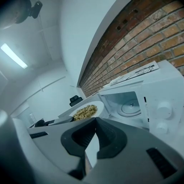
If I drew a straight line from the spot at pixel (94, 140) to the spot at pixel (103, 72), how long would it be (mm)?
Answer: 707 mm
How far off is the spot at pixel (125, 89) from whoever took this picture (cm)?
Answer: 18.4 cm
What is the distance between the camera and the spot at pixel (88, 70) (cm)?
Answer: 100.0 cm
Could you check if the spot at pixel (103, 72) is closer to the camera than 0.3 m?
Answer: no
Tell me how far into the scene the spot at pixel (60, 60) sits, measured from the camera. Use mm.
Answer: 2349 mm
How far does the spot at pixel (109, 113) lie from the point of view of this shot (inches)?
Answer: 17.0 in
